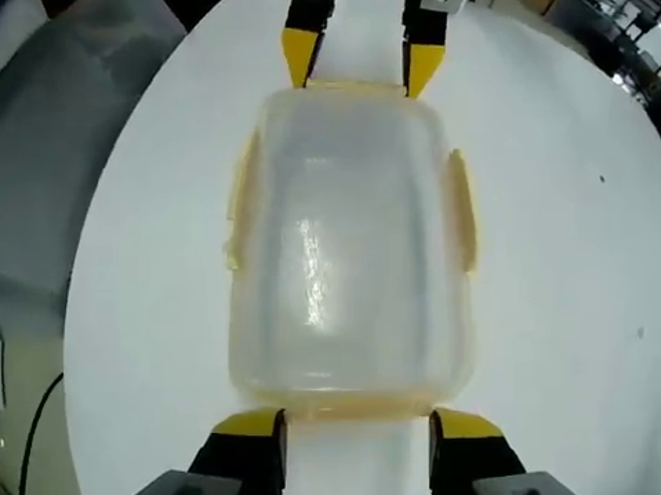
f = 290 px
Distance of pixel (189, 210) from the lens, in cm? Depth: 21.0 centimetres.
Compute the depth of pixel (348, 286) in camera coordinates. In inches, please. Somewhere near 7.6 inches.
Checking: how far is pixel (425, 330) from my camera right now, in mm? Pixel (425, 330) sits about 185 millimetres away.
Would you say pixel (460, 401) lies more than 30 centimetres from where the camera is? no
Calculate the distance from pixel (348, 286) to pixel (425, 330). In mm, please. About 61 millimetres apart.
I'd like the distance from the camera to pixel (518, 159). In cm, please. Pixel (518, 159) sits about 24.5 centimetres away.
